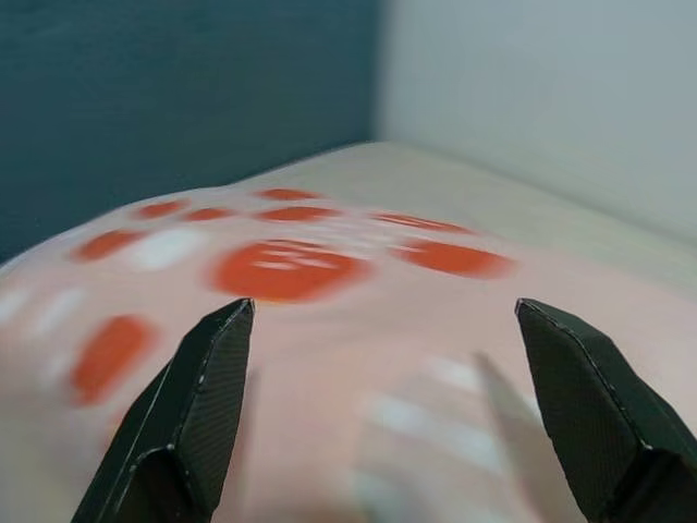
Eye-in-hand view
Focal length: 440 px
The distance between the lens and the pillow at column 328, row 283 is 18.6 cm.
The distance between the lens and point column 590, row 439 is 7.7 cm.
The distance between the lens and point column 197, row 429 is 7.2 cm.
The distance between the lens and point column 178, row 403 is 7.1 cm.
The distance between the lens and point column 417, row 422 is 12.5 cm.
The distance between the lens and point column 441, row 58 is 87.6 cm.
